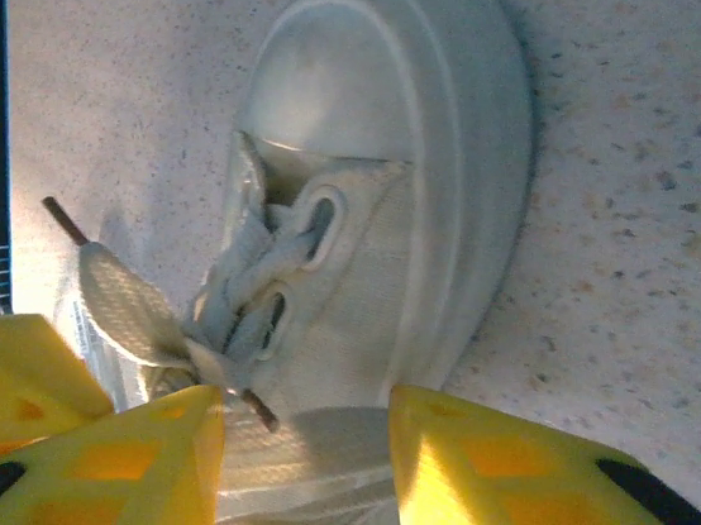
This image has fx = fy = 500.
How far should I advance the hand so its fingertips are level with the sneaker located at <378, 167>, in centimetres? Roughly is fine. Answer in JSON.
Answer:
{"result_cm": 4}
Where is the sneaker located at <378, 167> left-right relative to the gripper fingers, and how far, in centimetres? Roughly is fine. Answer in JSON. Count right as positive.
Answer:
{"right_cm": 2}
